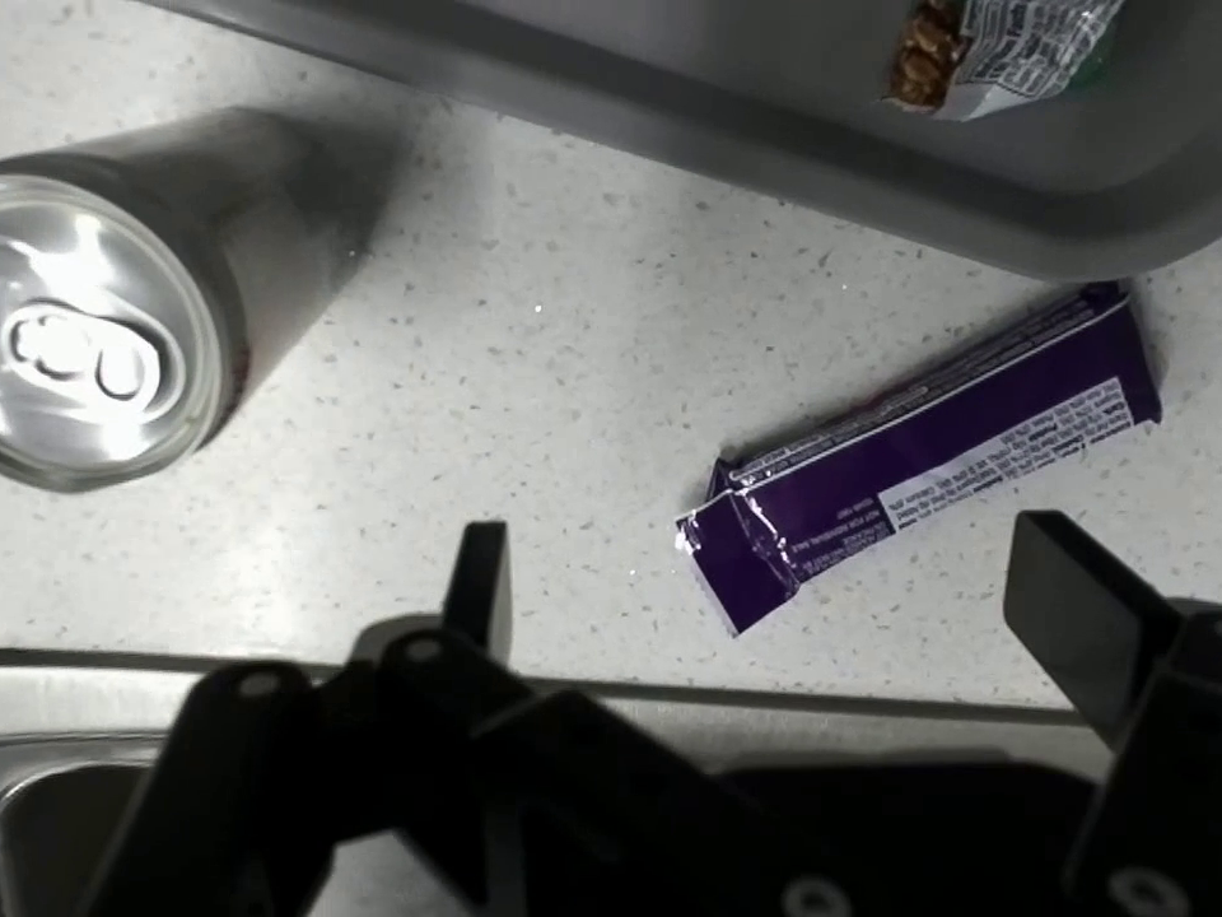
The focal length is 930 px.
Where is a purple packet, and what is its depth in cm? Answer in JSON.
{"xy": [1043, 390], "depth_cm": 25.1}
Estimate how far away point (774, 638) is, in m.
0.305
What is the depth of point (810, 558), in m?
0.268
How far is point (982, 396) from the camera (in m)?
0.251
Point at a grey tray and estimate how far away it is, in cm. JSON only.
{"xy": [1082, 186], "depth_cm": 24.3}
